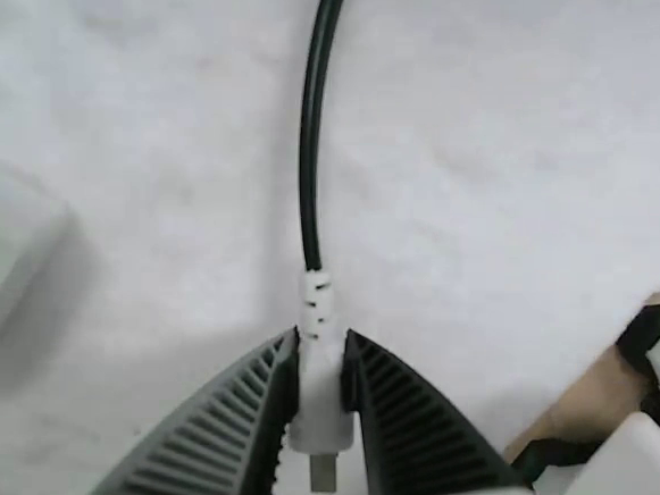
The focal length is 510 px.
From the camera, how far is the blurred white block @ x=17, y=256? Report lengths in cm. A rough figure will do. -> 13 cm
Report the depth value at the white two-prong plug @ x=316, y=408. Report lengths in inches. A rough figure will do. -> 5 in
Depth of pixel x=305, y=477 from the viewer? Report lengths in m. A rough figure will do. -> 0.16 m
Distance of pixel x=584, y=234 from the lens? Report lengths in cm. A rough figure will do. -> 14 cm
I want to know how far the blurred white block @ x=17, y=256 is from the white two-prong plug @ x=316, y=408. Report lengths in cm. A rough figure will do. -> 8 cm
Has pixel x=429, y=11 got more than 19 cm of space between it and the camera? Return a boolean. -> False
